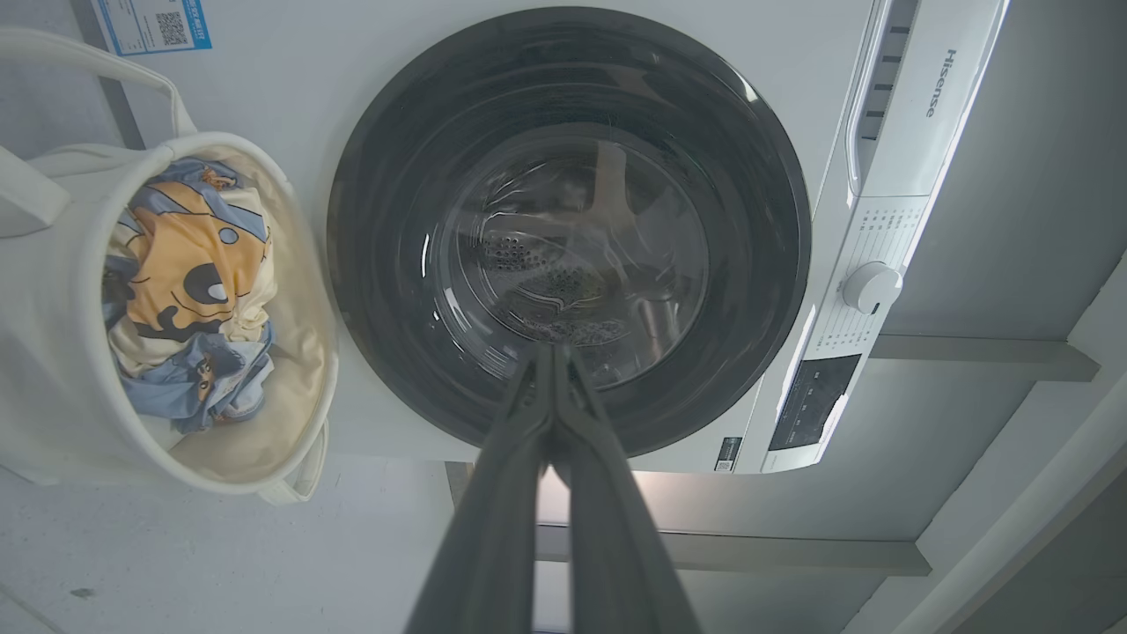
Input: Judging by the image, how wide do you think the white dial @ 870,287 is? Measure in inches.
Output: 2.4 in
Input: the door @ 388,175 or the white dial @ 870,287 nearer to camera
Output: the door
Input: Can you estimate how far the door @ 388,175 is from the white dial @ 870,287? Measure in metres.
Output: 0.540 m
